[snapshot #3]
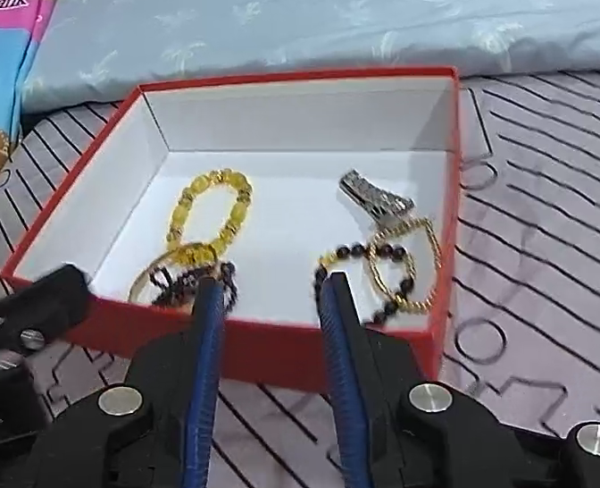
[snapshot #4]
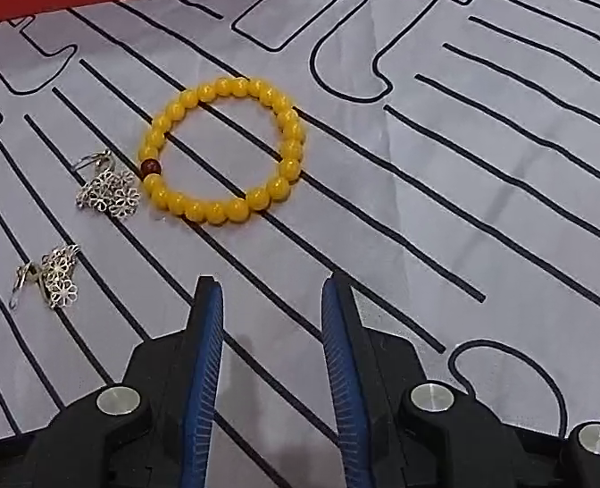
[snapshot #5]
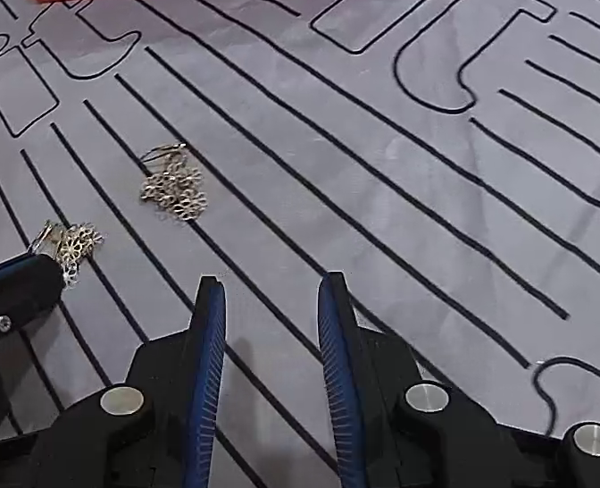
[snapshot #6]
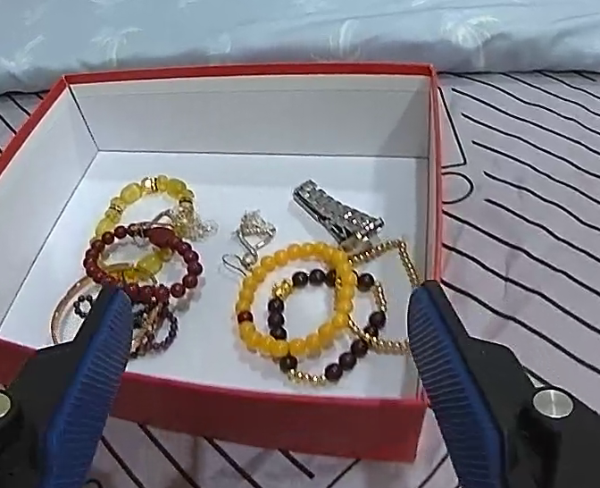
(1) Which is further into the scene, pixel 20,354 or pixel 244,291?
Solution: pixel 244,291
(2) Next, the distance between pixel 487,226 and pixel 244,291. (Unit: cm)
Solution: about 12.9 cm
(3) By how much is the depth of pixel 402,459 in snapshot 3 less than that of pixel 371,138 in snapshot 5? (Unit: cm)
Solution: 11.5 cm
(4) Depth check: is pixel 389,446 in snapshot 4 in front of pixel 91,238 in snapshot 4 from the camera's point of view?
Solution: yep
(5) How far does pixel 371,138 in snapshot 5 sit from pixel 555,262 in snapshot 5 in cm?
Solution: about 7.6 cm
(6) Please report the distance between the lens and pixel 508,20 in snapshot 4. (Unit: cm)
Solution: about 19.4 cm
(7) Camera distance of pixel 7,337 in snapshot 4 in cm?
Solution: about 17.9 cm
